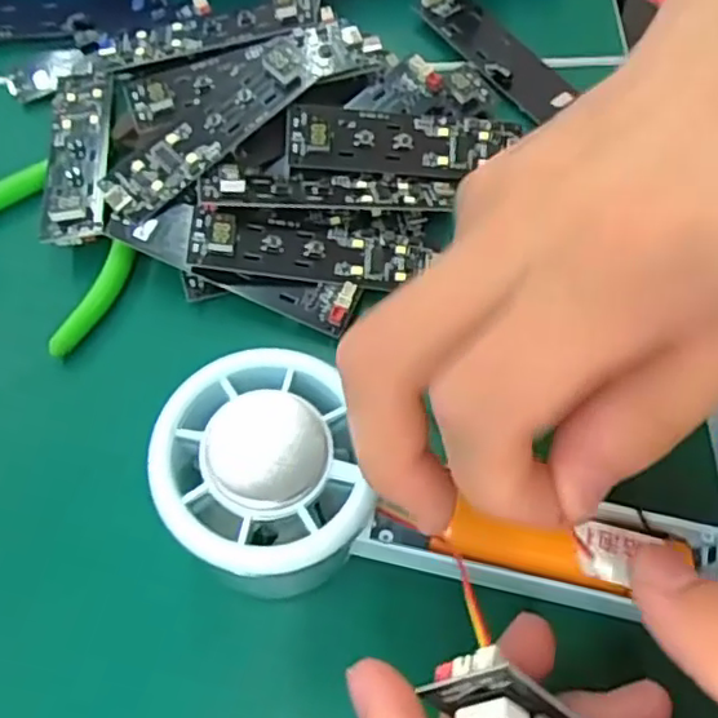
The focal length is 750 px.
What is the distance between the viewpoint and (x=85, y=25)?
32.6 cm

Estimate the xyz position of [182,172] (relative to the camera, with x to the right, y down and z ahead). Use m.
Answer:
(-0.064, -0.067, 0.270)

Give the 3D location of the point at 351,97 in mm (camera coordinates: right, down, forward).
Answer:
(-3, -103, 294)

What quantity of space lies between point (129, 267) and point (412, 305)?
5.96 inches

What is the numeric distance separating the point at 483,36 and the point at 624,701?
26.3 cm

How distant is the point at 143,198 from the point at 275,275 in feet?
0.184

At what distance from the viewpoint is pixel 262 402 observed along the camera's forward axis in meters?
0.190

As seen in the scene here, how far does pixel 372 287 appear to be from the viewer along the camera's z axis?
0.872 ft

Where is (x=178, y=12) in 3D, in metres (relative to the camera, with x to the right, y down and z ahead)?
(-0.080, -0.153, 0.329)

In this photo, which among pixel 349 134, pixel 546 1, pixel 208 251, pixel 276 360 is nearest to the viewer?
pixel 276 360

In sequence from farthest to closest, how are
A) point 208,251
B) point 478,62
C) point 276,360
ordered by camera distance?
point 478,62 → point 208,251 → point 276,360

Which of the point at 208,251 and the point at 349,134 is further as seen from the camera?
the point at 349,134

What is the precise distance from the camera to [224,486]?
0.596 ft

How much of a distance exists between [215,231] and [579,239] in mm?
144

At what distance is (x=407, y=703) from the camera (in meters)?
0.152

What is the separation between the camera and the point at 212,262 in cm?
25.7

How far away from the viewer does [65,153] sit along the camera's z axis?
0.291 meters

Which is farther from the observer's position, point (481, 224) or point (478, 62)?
point (478, 62)

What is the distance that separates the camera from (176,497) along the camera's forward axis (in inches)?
7.08

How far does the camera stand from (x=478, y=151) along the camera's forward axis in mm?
288

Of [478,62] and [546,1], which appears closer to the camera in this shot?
[478,62]

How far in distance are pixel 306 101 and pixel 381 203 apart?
0.166ft

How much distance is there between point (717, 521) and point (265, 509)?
0.123 metres
